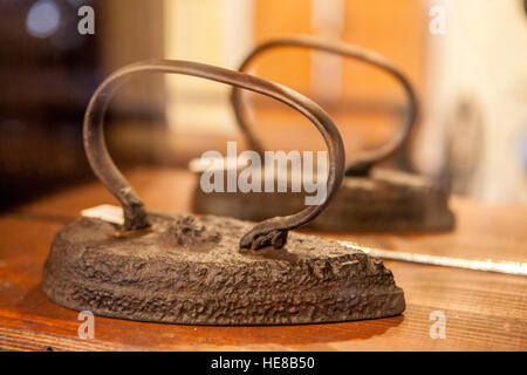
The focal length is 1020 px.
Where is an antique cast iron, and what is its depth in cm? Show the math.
Position in the image: (211, 246)
Opposite edges: (67, 225), (390, 274)
Size in the image = √((390 − 67)² + (274 − 225)²) = 327 px
Physical size ≈ 13.4 cm
Distance from the camera = focal length × physical size ÷ size in the image = 1020 × 13.4 ÷ 327 = 41.8 cm
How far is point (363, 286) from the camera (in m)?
0.418
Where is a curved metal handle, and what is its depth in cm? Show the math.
Position in the image: (225, 76)
Opposite edges: (84, 123), (342, 165)
Size in the image = √((342 − 84)² + (165 − 123)²) = 261 px
Physical size ≈ 10.9 cm
Distance from the camera = focal length × physical size ÷ size in the image = 1020 × 10.9 ÷ 261 = 42.6 cm
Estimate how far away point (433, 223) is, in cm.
58.1
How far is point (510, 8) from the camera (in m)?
0.583
